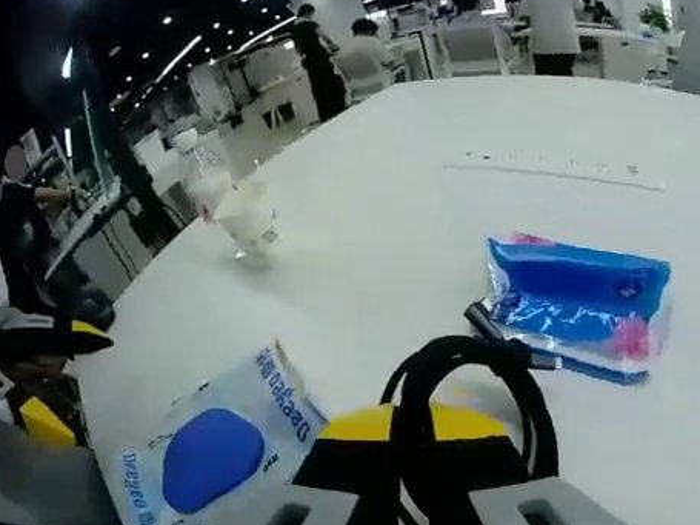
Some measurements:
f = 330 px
Give me the depth of the surface at (373, 177). Tell me briefly.
45.4 centimeters.
Which sits closer to the camera, the surface at (216, 140) or the surface at (163, 293), in this frame? Tell me briefly.
Looks like the surface at (163, 293).
how far past the surface at (600, 143) is the surface at (397, 43), depth-wise
Tell me briefly.
Close to 253.7 centimeters.
distance camera the surface at (146, 368)
Tell me briefly.
31.7 centimeters or so.
How much is the distance from the surface at (397, 43) to the surface at (391, 276)? Tell me briefly.
Roughly 350.2 centimeters in a straight line.
